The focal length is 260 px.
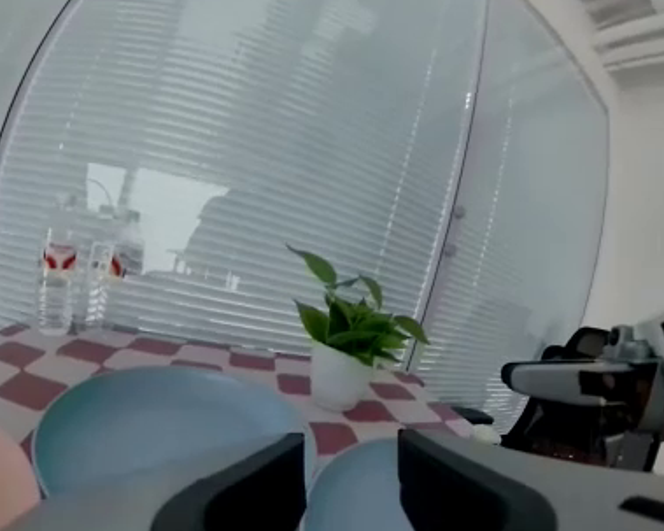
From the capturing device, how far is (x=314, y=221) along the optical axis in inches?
22.66

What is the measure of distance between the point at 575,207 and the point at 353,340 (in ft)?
4.11

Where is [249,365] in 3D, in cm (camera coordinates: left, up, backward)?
(14.9, -17.3, -43.8)

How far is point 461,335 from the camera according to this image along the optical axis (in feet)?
2.40

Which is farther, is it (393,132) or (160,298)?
(393,132)

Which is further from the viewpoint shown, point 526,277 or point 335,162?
point 526,277

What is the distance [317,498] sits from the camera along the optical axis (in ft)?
0.49

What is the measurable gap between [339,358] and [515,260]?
2.584 ft

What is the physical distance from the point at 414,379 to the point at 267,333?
0.37 meters

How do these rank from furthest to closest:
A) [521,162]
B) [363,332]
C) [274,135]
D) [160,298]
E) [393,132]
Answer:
[521,162]
[393,132]
[274,135]
[160,298]
[363,332]

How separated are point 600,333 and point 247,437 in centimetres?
121.5

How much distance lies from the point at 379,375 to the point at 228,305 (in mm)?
351

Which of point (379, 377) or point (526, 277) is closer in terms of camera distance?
point (379, 377)

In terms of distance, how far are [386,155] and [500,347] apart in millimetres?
752

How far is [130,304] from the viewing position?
457mm

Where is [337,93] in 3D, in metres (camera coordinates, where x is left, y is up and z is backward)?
(-0.007, 0.393, -0.566)

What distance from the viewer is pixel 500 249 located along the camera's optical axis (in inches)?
29.95

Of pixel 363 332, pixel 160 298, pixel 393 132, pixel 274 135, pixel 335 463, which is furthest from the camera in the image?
pixel 393 132

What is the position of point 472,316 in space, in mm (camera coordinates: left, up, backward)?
(-436, -149, -741)

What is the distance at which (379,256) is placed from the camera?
631mm

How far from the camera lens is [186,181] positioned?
0.49 meters

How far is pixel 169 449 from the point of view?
18.9 cm

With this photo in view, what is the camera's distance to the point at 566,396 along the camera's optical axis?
139 millimetres
